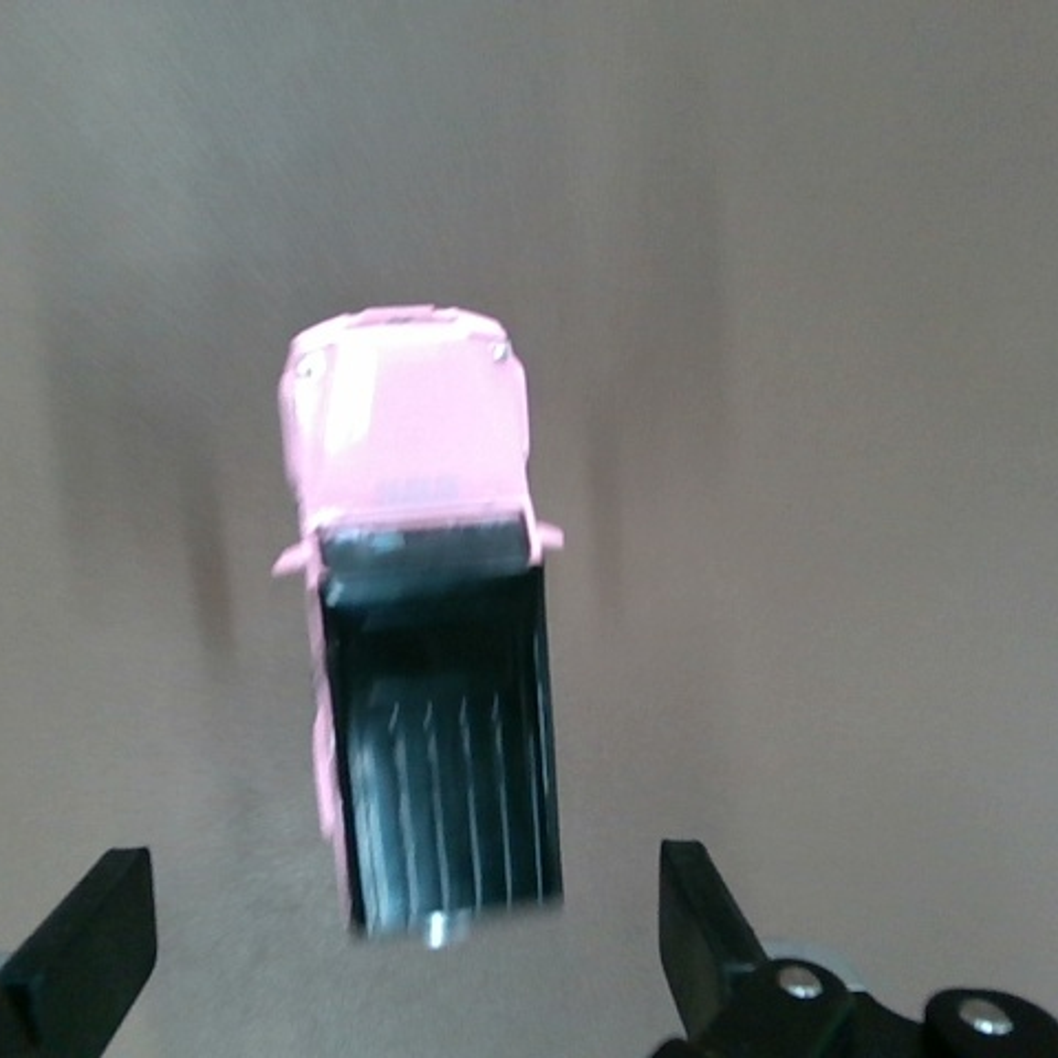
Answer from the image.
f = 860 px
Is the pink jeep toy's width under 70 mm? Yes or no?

Yes.

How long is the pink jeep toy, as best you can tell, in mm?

About 131 mm.

